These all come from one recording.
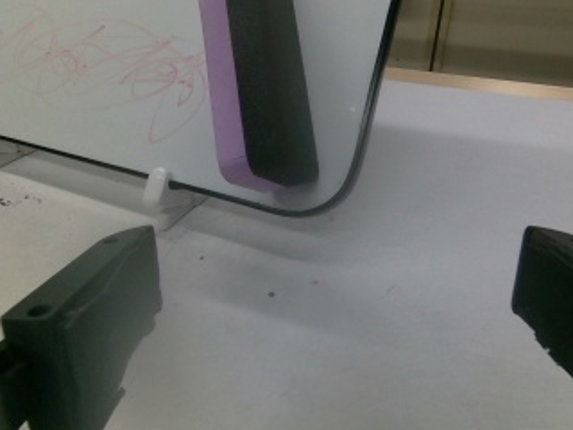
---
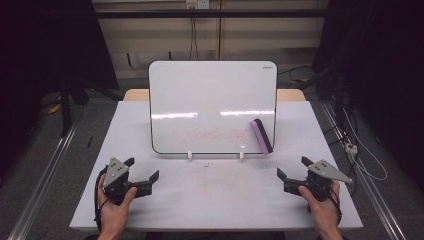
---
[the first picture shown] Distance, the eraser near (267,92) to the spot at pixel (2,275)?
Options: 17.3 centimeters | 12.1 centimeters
17.3 centimeters
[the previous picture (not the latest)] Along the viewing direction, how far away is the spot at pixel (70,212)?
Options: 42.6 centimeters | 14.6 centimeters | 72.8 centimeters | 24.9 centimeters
24.9 centimeters
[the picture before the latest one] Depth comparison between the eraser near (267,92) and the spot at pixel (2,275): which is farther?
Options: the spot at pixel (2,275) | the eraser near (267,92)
the spot at pixel (2,275)
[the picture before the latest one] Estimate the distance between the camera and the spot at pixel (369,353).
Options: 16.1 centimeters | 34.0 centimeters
16.1 centimeters
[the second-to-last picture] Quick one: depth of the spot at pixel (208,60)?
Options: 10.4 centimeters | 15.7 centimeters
15.7 centimeters
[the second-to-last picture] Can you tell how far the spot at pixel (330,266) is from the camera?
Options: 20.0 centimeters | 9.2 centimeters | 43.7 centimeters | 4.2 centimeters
20.0 centimeters
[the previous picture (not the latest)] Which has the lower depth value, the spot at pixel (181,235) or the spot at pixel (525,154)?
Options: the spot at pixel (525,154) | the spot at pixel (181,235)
the spot at pixel (181,235)
